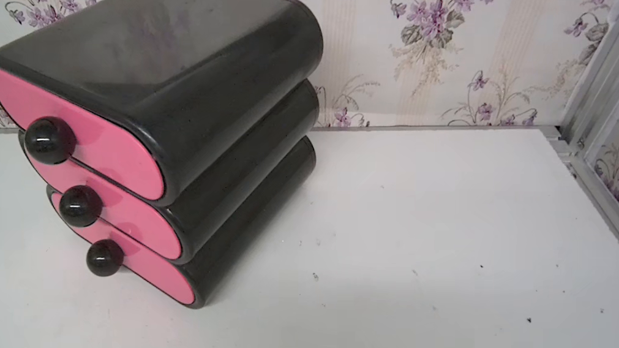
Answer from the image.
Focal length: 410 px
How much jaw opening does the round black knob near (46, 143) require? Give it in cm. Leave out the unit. 3.0
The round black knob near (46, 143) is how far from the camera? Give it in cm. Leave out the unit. 26.5
